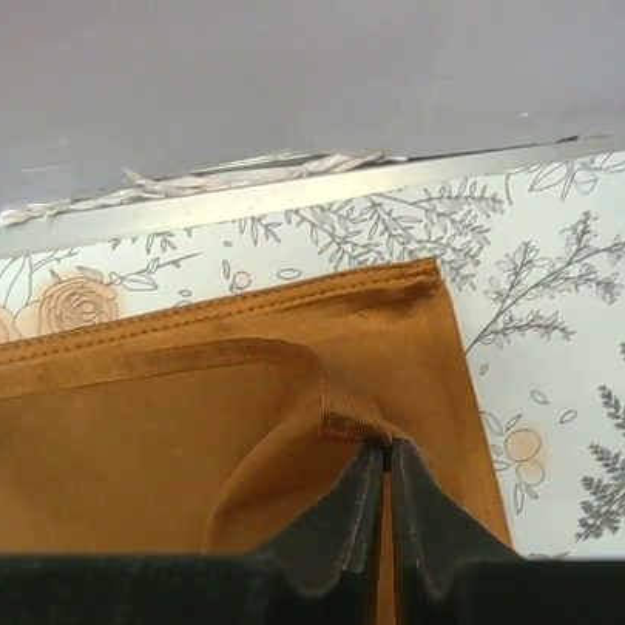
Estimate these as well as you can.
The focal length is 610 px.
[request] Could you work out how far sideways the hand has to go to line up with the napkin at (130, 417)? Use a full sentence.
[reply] Relative to the jaws, the side-to-side position of the napkin at (130, 417) is 8.5 centimeters to the left.
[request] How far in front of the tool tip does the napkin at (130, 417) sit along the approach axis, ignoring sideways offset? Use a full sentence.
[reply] The gripper's remaining advance to be level with the napkin at (130, 417) is 3.6 centimeters.
